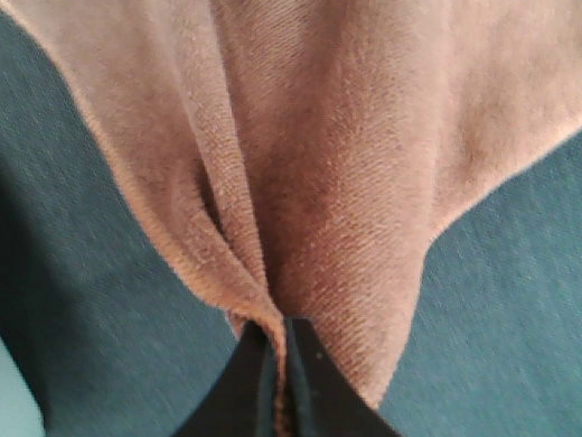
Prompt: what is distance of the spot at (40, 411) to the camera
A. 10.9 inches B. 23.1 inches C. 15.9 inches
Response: A

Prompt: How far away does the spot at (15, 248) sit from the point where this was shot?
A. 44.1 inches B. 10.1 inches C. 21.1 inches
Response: B

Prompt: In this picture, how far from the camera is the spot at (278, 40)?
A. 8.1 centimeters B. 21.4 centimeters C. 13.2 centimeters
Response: B

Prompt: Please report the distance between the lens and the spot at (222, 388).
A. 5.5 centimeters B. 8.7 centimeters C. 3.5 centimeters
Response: B

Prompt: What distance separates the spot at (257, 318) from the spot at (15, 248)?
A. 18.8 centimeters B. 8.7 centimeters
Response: A

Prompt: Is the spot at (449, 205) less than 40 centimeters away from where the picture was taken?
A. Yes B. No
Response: A

